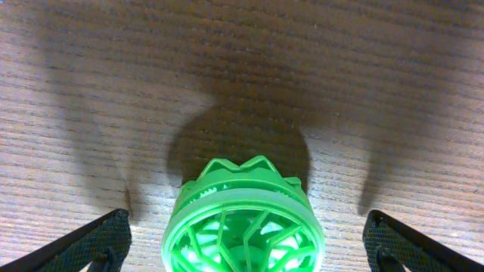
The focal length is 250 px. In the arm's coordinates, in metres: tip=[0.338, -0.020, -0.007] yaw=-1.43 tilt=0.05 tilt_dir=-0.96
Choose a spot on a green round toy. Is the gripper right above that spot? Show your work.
Green round toy: pixel (244, 227)
Spot straight below the gripper: (241, 213)
Gap right in the picture ≈ 0.001 m
Gap up in the picture ≈ 0.018 m, after correcting for the viewing angle (in raw pixels, the point is below the landing spot)
Picture right, in the arm's axes = (cos(yaw), sin(yaw)) = (cos(-1.43), sin(-1.43)) = (0.140, -0.990)
Picture up, in the arm's axes = (-sin(yaw), cos(yaw)) = (0.990, 0.140)
Move = gap right × picture right + gap up × picture up = 0.001 × (0.140, -0.990) + 0.018 × (0.990, 0.140) = (0.018, 0.002) m
Goal = tip + move = (0.338, -0.020) + (0.018, 0.002) = (0.356, -0.018) m
Distance to move = √(0.018² + 0.002²) = 0.018 m
Lined up (within 0.02 m)? 0.018 < 0.02, so yes
